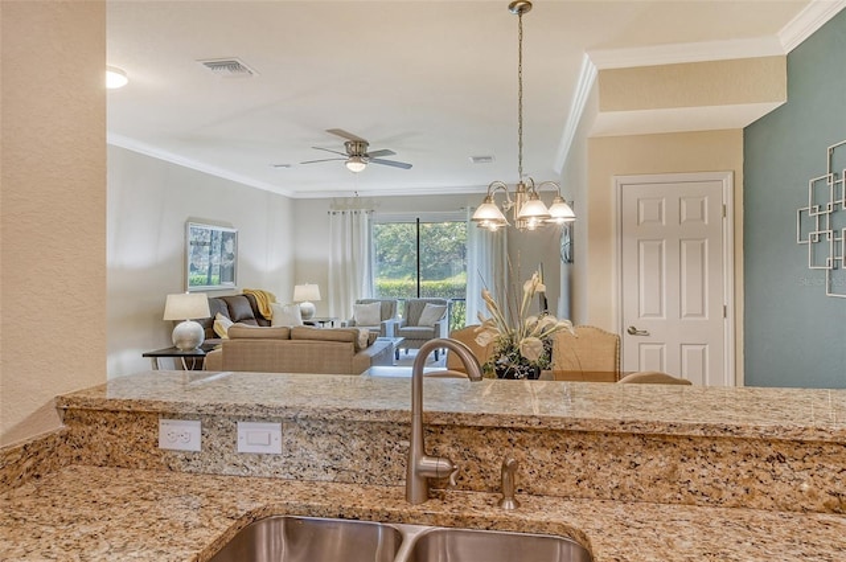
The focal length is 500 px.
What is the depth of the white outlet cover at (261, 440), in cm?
117.8
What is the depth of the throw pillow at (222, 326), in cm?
558.2
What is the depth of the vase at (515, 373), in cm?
242.2
